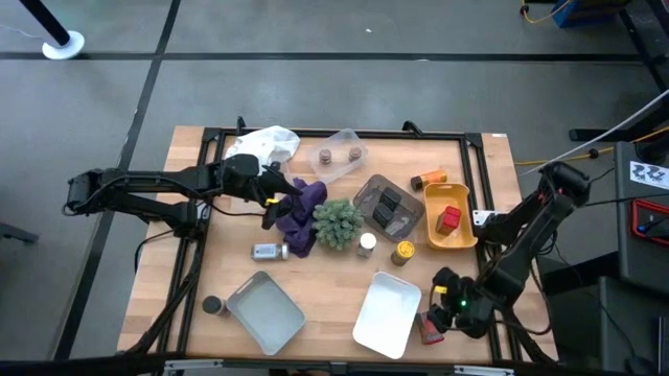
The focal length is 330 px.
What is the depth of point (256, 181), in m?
0.822
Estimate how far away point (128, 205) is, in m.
0.792
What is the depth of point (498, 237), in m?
0.911
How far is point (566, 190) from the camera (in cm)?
69.8
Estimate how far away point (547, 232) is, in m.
0.654
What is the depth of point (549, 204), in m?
0.654
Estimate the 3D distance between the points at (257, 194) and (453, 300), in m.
0.532
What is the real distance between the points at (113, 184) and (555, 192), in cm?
89.7
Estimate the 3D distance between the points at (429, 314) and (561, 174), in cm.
41.5
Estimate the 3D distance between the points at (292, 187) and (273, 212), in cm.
11.0
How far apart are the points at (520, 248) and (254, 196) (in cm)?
59.7
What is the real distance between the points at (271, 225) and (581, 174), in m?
0.683
